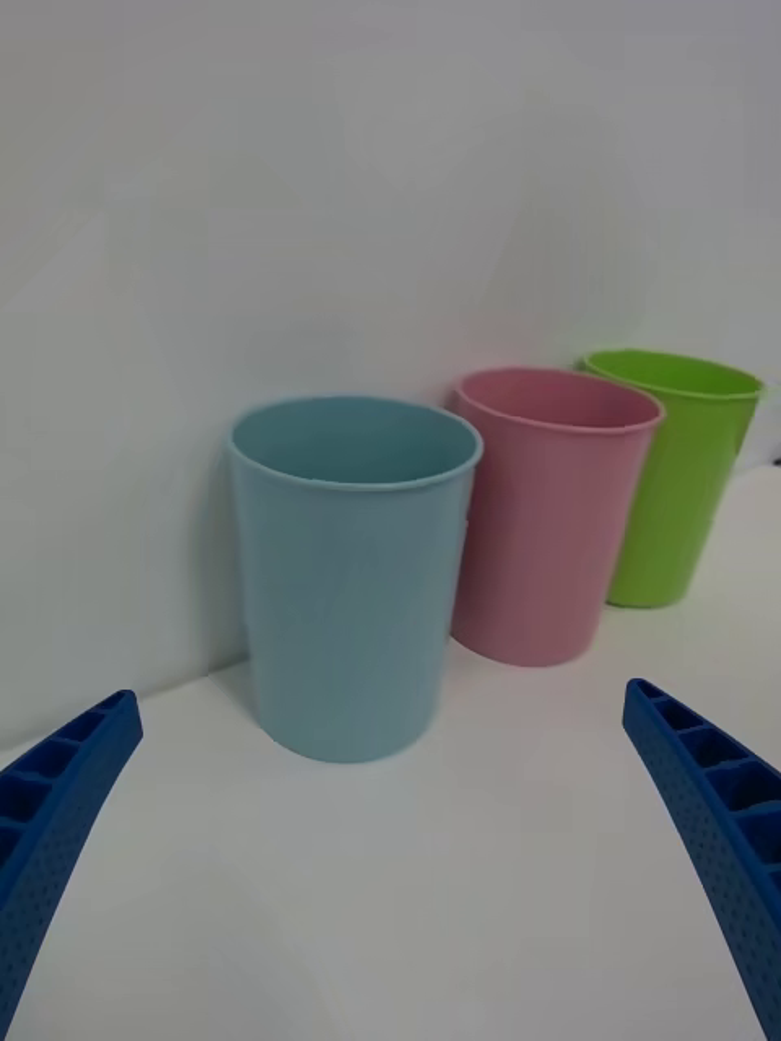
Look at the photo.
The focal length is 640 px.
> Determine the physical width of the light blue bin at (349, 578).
5.7 inches
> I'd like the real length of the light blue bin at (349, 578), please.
10.5 inches
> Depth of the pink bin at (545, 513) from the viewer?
19.1 inches
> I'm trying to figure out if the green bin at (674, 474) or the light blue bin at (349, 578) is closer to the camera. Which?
the light blue bin
